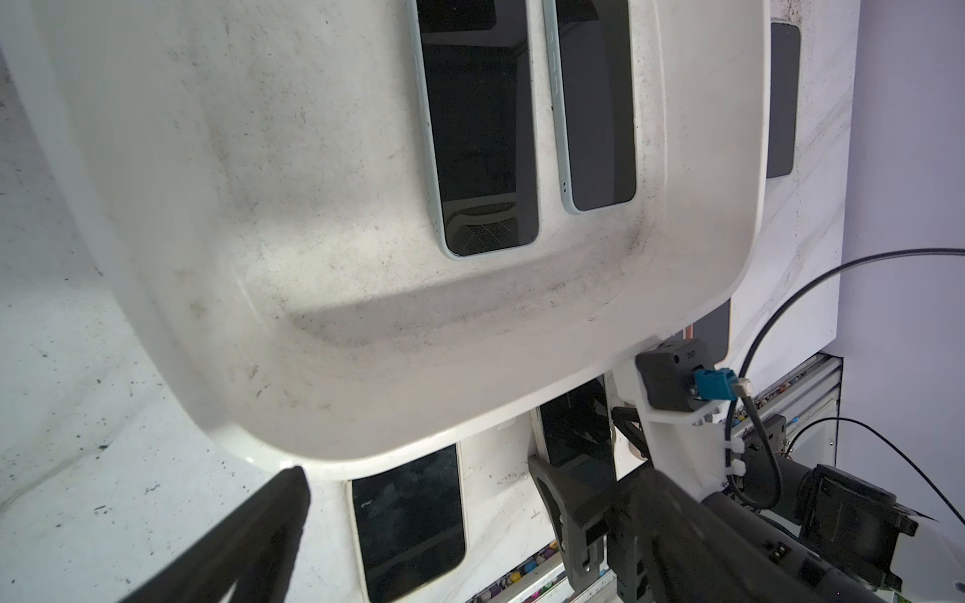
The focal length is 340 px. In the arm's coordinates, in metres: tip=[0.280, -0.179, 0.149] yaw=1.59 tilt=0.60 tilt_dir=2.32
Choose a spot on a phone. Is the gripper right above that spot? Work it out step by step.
Phone: at (470, 38)
Where the gripper would land: (396, 386)
Error right in the image ≈ 0.054 m
Error up in the image ≈ 0.185 m
Image right, in the arm's axes = (cos(yaw), sin(yaw)) = (cos(1.59), sin(1.59)) = (-0.019, 1.000)
Image up, in the arm's axes = (-sin(yaw), cos(yaw)) = (-1.000, -0.019)
Move = error right × image right + error up × image up = 0.054 × (-0.019, 1.000) + 0.185 × (-1.000, -0.019) = (-0.186, 0.050) m
Goal = tip + move = (0.280, -0.179) + (-0.186, 0.050) = (0.094, -0.129) m
Length of the move = √((-0.186)² + 0.050²) = 0.193 m
Lined up (within 0.02 m)? 0.193 ≥ 0.02, so no
